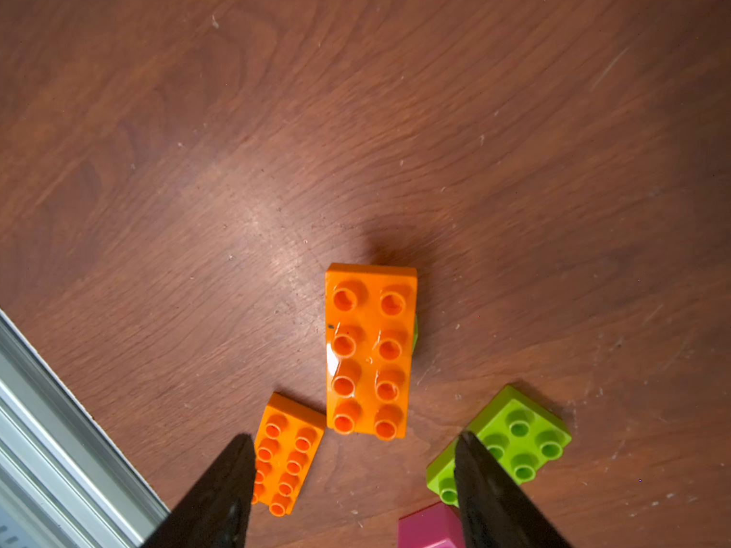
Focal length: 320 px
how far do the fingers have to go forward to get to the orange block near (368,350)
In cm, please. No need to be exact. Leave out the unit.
3
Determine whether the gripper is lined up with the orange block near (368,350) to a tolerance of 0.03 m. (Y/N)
Y
